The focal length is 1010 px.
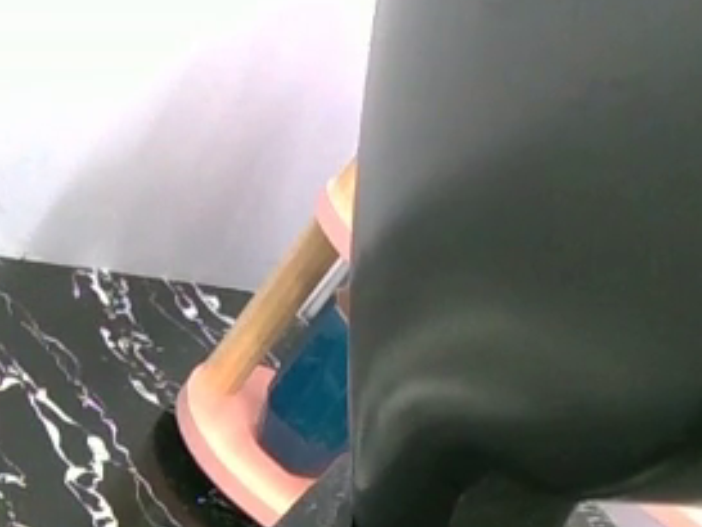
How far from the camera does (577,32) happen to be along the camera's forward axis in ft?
0.23

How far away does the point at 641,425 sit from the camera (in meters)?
0.07

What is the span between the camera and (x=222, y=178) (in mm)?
827

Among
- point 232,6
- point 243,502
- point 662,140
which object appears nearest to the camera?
point 662,140

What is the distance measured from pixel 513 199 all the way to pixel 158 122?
2.262ft

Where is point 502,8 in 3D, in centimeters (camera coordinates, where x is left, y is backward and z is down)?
(-1.2, -7.9, -2.0)

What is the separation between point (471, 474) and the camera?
0.08m

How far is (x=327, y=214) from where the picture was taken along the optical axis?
0.61m

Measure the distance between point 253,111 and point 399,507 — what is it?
28.31 inches

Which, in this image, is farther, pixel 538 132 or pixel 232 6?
pixel 232 6

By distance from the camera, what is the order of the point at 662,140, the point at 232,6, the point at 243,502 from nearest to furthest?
the point at 662,140 → the point at 243,502 → the point at 232,6

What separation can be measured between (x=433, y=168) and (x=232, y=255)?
2.699 feet

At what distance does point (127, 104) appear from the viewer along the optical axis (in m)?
0.72

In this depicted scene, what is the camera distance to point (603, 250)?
69 millimetres

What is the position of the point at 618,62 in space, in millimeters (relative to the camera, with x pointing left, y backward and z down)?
(-18, -68, -14)

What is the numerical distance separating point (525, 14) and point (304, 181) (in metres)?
0.82

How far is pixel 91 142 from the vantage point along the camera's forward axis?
2.360 feet

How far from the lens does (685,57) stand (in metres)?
0.06

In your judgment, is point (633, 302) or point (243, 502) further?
point (243, 502)

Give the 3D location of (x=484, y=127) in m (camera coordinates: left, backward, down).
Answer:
(-0.011, -0.080, -0.011)

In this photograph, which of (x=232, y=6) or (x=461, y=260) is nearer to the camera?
(x=461, y=260)

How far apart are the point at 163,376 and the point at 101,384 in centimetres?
6.5

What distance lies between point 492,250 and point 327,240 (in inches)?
22.11
